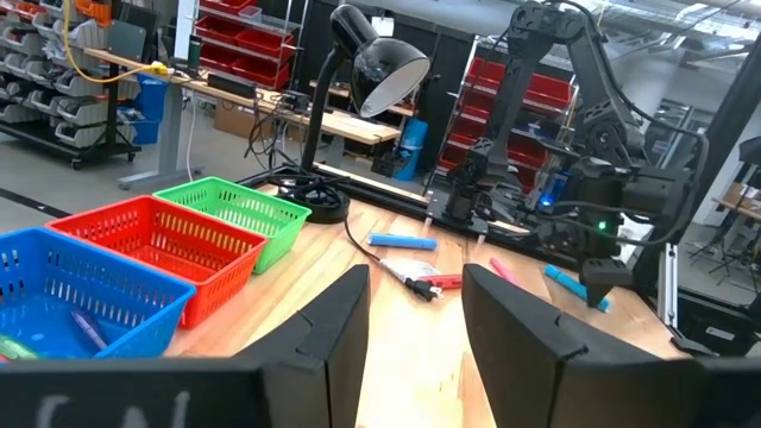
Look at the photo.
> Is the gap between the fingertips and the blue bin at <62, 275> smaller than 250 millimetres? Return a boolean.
False
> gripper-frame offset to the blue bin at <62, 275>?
278 millimetres left, 98 millimetres down, 184 millimetres forward
